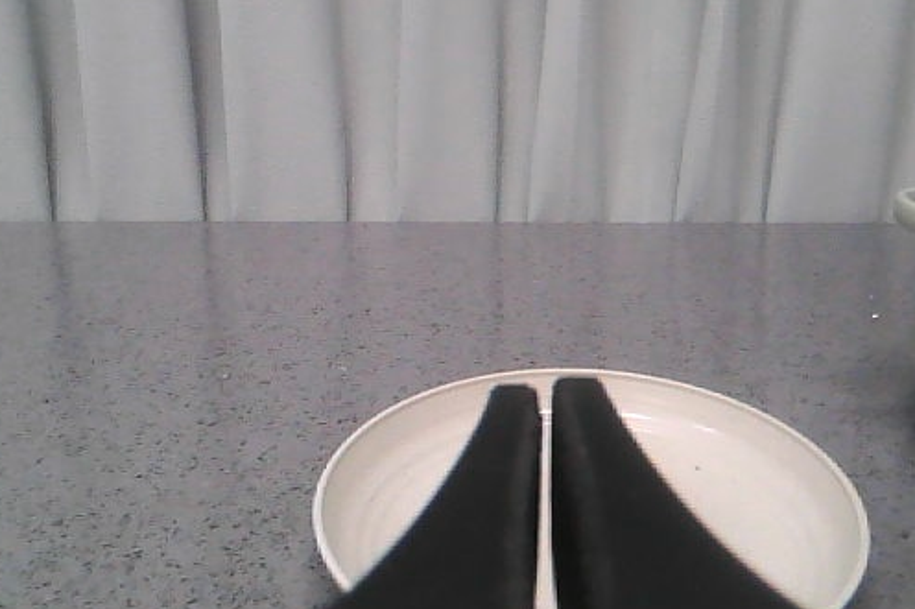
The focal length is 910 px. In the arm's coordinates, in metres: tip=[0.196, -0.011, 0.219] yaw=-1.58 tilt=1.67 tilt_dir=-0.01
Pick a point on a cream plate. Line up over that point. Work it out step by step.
Cream plate: at (748, 493)
Spot straight below the gripper: below the image
Offset right in the image ≈ 0.086 m
Offset up in the image ≈ 0.208 m
Image right, in the arm's axes = (cos(yaw), sin(yaw)) = (cos(-1.58), sin(-1.58)) = (-0.009, -1.000)
Image up, in the arm's axes = (-sin(yaw), cos(yaw)) = (1.000, -0.009)
Move = offset right × image right + offset up × image up = 0.086 × (-0.009, -1.000) + 0.208 × (1.000, -0.009) = (0.207, -0.088) m
Target = tip + move = (0.196, -0.011) + (0.207, -0.088) = (0.403, -0.099) m
Distance to move = √(0.207² + (-0.088)²) = 0.225 m
Lined up before the move (within 0.02 m)? 0.225 ≥ 0.02, so no
